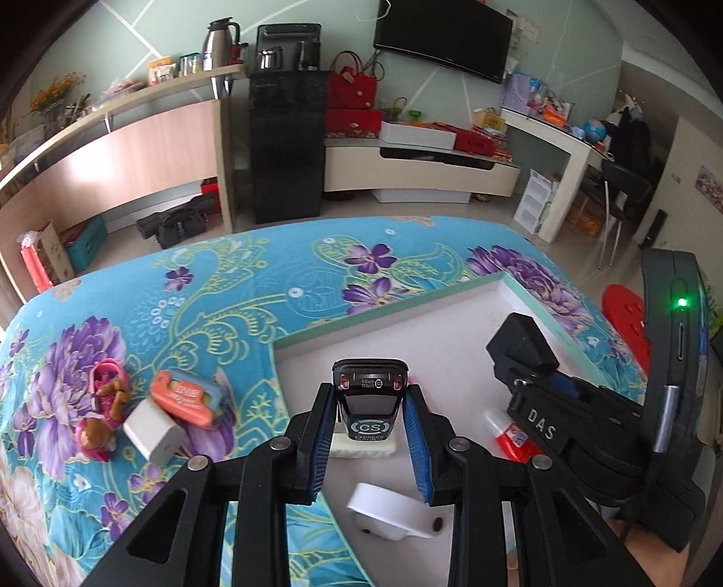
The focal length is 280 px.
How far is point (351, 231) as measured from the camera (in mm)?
380

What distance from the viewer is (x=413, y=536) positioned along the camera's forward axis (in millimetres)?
149

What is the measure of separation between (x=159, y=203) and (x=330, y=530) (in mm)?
1694

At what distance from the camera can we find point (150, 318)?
0.244 m

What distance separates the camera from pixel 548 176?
51.39 inches

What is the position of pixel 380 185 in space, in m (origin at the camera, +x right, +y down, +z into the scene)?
(0.068, -0.671, 1.283)

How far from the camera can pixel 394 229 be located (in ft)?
1.297

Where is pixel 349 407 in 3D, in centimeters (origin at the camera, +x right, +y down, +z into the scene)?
(-0.7, 3.8, 11.4)

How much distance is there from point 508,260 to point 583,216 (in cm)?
231.4

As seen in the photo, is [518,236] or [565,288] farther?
[518,236]

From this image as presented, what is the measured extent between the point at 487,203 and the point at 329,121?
3.977 feet

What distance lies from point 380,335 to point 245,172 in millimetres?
1344

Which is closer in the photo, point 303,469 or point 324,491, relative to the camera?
point 303,469

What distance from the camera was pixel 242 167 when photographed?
3.835 ft

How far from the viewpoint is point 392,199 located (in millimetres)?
1434

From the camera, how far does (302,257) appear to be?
1.090 ft

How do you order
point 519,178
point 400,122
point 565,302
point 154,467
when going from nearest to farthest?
1. point 154,467
2. point 565,302
3. point 400,122
4. point 519,178
